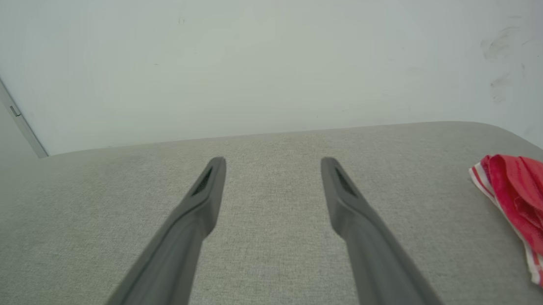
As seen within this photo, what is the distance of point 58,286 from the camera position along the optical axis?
232mm

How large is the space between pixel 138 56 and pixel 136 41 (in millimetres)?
37

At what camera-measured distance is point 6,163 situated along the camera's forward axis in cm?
73.3

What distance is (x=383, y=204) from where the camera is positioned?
0.270 metres

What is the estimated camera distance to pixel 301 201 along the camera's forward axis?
28.9cm

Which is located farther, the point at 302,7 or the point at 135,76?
the point at 135,76

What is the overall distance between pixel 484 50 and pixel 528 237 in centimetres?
53.5

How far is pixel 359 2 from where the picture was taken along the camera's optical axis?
0.521 meters

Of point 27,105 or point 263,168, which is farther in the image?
point 27,105

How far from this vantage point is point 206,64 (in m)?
0.625

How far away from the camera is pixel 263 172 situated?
35.5cm

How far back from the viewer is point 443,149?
359 mm

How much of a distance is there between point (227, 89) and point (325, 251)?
1.726ft

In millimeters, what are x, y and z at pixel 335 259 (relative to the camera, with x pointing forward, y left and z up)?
(221, -58, -98)

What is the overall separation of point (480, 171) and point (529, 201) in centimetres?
8.7

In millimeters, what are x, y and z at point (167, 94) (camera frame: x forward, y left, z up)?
(682, 300, 167)

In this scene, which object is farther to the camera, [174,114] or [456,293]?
[174,114]
